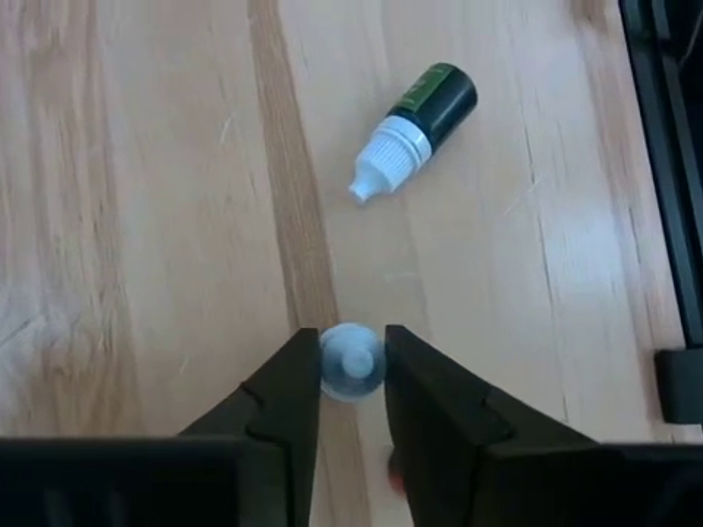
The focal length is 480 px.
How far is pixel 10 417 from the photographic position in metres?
0.113

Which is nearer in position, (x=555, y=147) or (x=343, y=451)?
(x=343, y=451)

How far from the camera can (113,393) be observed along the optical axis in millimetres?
122

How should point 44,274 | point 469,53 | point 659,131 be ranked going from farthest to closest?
point 659,131
point 469,53
point 44,274

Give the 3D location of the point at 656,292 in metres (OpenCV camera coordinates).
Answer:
(0.110, 0.010, 0.180)

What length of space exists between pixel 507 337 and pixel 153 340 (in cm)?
11.1

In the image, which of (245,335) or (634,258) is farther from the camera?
(634,258)

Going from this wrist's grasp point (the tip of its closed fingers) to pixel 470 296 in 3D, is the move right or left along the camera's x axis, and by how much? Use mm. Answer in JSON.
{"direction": "right", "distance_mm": 37}

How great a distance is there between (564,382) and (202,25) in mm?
163

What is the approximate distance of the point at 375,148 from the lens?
13.7 centimetres

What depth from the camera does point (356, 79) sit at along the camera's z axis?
152 mm

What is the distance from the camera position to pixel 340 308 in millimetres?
143

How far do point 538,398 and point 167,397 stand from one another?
11.7 centimetres

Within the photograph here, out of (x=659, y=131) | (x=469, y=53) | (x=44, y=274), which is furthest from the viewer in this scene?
(x=659, y=131)

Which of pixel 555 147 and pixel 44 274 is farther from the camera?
pixel 555 147

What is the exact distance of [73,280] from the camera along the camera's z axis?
121 millimetres

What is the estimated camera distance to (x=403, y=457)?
9.0 centimetres

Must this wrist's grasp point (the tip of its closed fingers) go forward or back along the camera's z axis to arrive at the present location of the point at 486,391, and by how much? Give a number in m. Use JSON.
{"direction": "back", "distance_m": 0.035}

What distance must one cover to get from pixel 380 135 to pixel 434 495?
9.8 cm

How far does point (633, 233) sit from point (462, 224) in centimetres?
6.9

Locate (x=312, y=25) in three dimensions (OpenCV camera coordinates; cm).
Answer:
(-1.3, -7.5, 15.0)

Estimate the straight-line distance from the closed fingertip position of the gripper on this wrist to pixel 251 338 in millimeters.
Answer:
39

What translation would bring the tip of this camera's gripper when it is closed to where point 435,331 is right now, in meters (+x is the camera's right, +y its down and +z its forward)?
(0.025, 0.001, 0.042)

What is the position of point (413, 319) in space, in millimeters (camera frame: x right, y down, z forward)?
(19, 18, 150)

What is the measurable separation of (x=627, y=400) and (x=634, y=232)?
0.060 meters

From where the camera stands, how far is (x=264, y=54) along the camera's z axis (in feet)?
0.472

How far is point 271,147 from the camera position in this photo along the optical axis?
142 mm
